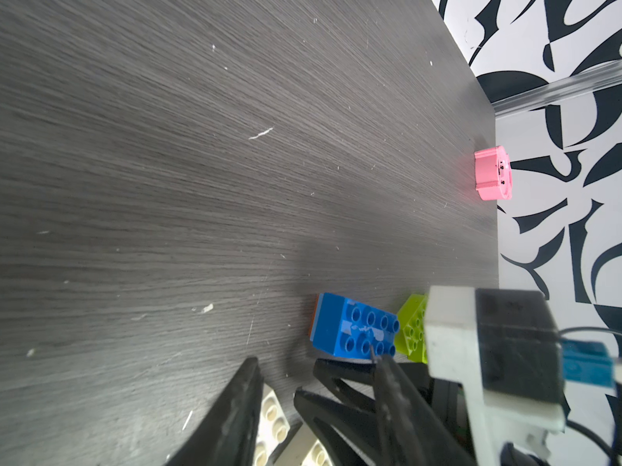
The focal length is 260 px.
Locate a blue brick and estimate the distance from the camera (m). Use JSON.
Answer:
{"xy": [356, 331], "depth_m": 0.176}

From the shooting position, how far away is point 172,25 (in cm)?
14.8

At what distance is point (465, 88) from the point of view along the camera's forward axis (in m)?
0.515

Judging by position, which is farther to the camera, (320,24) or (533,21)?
(533,21)

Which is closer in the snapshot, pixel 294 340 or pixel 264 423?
pixel 264 423

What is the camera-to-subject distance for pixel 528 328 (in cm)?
9.6

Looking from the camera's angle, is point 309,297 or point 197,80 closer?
point 197,80

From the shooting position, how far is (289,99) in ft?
0.672

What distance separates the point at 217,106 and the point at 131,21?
54mm

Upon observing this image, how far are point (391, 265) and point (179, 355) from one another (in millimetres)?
228

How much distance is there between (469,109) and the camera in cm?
52.4

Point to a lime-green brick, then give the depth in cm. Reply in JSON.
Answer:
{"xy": [414, 329], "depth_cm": 29.0}

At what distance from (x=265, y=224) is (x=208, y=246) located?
0.140 feet

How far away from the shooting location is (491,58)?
56.4cm

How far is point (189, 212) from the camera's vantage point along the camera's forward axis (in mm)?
153

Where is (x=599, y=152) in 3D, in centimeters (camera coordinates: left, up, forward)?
(-64.1, 16.7, 56.6)

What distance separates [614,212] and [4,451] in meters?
0.882

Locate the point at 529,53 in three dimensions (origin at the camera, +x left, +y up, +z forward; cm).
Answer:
(-47.1, 36.3, 54.4)

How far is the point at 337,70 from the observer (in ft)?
0.810
